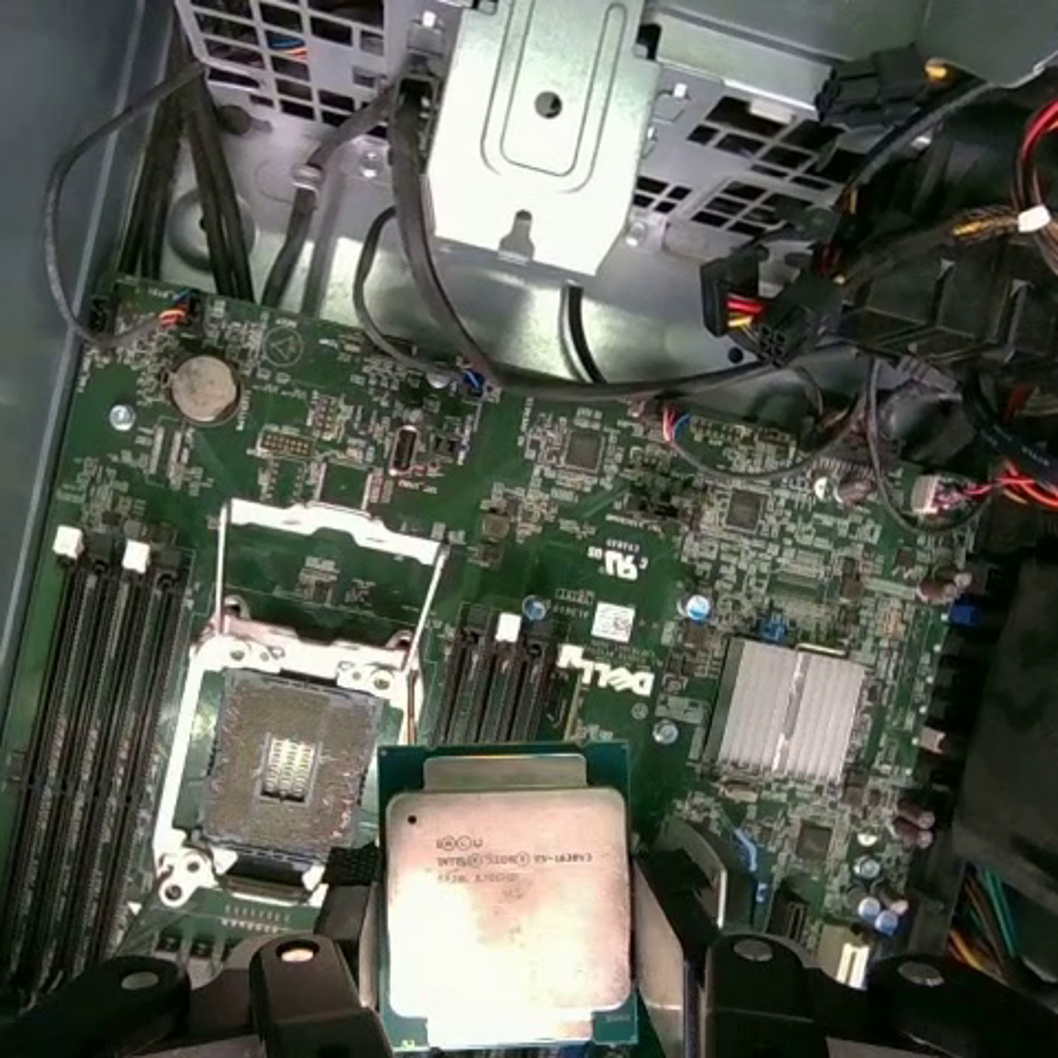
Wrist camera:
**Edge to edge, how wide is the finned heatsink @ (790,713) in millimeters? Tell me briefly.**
Looks like 47 millimetres.

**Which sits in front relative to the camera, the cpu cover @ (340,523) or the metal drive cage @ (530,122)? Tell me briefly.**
The metal drive cage is nearer the lens.

